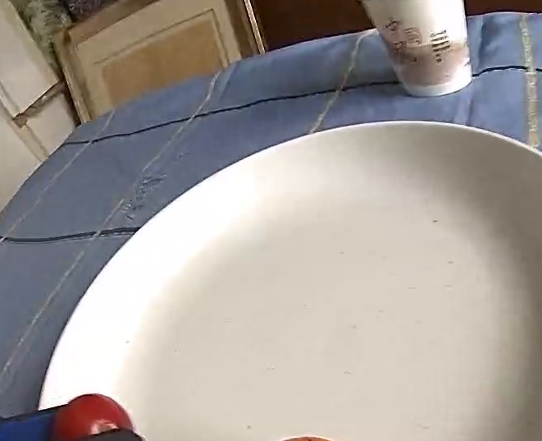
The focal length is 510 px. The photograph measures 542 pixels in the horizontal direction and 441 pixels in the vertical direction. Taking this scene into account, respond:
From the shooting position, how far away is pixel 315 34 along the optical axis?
3.945 ft

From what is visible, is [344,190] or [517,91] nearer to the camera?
[344,190]

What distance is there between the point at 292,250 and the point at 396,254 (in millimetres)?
56

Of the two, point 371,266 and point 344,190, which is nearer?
point 371,266

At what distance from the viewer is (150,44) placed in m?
1.312

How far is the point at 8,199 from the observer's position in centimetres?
135.7

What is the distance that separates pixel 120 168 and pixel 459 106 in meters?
0.312

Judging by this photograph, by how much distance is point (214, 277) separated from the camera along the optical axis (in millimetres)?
270

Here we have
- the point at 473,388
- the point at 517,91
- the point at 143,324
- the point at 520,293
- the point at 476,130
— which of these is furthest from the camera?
the point at 517,91

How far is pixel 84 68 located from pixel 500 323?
1501 mm

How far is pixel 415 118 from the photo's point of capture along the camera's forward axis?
1.101 feet

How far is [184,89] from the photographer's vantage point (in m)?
0.571

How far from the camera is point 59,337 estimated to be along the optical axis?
31.0 centimetres

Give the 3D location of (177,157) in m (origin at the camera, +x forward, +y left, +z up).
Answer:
(0.437, 0.081, 0.057)

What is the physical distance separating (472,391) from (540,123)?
0.195 metres

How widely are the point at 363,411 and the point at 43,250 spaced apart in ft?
1.132

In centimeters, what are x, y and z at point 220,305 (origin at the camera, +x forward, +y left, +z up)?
(25.3, 2.5, -4.2)

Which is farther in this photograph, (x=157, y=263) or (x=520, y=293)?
(x=157, y=263)

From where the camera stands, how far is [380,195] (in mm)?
261

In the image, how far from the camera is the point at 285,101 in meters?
0.435

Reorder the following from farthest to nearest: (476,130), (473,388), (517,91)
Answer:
(517,91) → (476,130) → (473,388)

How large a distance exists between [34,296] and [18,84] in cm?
127.9

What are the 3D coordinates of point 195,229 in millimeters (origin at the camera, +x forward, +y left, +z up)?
(283, 42, -4)
